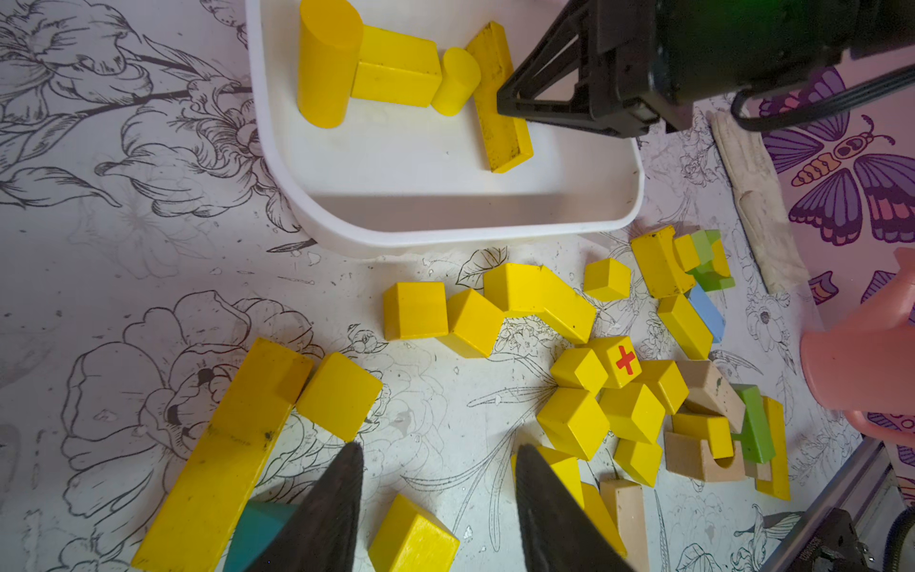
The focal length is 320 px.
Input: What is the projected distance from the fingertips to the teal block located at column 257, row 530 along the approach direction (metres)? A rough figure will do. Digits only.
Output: 0.02
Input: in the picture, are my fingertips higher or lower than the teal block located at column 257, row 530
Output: higher
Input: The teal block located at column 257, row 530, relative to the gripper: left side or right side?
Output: left
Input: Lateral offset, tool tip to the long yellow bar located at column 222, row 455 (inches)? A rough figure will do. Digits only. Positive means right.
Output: -4
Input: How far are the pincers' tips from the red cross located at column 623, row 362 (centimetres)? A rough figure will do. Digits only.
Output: 20
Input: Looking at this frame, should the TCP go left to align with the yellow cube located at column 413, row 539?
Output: yes
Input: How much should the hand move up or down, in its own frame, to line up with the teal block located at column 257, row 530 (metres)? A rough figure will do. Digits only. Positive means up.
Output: -0.07
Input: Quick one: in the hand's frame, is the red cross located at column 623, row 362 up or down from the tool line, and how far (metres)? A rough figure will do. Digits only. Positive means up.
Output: -0.07
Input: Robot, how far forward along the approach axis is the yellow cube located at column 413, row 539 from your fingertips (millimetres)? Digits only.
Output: 23
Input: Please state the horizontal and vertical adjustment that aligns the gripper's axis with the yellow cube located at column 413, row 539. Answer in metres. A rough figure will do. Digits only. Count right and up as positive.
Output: [-0.01, -0.09]
